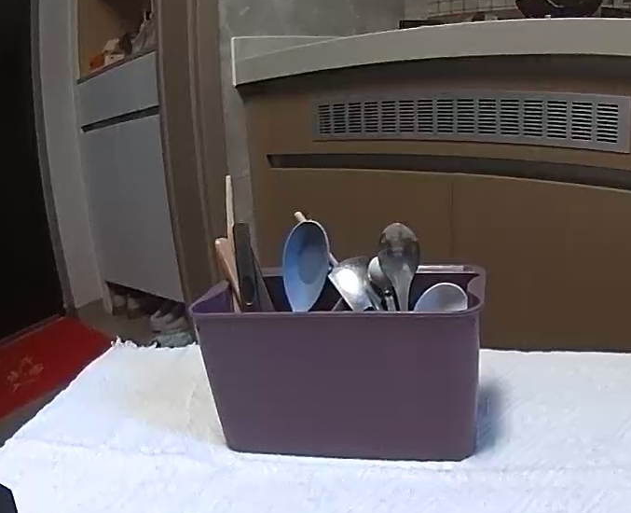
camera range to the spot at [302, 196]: 46 in
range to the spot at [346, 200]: 42 in
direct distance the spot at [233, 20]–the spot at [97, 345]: 53 in
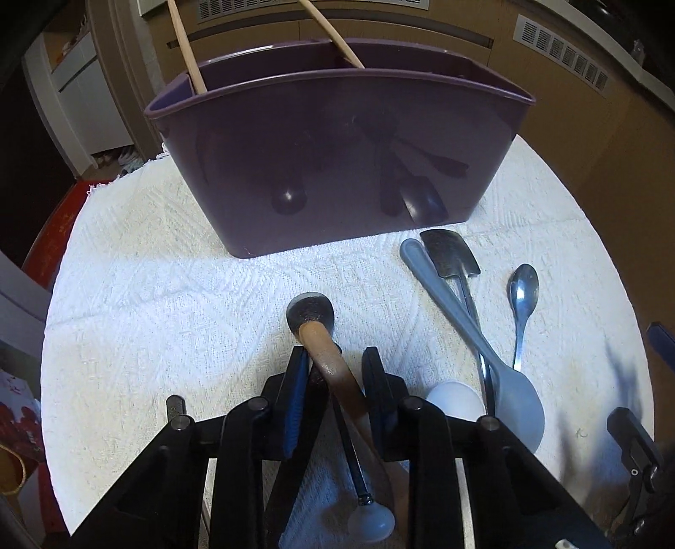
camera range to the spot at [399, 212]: 6 in
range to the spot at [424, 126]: 4 in
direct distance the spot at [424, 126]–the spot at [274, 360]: 5 in
